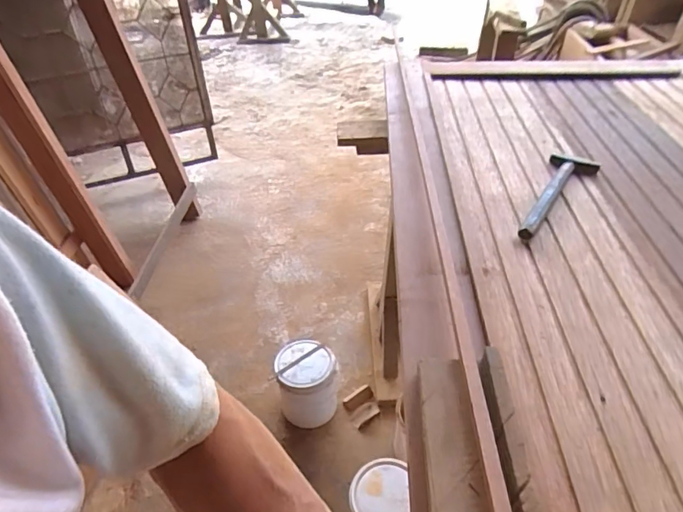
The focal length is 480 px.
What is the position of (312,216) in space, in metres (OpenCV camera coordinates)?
(-0.137, -0.188, 2.320)

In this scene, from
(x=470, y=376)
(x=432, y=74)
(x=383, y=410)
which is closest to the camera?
(x=470, y=376)

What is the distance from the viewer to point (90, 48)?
207.4cm

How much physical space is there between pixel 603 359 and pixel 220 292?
1.577 m

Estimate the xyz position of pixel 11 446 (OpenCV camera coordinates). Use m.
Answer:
(-0.150, 0.087, 0.221)

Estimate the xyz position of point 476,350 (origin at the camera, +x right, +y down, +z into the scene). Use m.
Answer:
(0.155, 0.109, 0.552)

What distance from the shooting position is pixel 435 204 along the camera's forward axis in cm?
84.0

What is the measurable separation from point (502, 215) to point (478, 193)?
0.078 metres

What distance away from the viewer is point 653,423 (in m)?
0.515

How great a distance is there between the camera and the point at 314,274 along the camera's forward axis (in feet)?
6.585

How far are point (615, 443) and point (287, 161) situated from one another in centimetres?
237.9

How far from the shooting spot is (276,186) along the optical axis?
2547 millimetres

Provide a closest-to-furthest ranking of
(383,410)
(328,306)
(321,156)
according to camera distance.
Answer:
(383,410), (328,306), (321,156)

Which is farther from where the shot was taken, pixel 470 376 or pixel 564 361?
pixel 564 361

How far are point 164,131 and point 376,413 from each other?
59.52 inches

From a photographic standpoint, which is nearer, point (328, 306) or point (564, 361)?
point (564, 361)

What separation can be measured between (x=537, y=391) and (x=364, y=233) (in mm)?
1681

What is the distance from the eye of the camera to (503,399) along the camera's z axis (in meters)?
0.489

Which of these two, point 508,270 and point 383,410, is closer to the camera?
point 508,270

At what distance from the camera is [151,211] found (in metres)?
2.455

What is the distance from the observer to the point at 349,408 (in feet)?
5.011

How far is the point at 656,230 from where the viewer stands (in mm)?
770

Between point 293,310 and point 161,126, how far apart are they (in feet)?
3.395
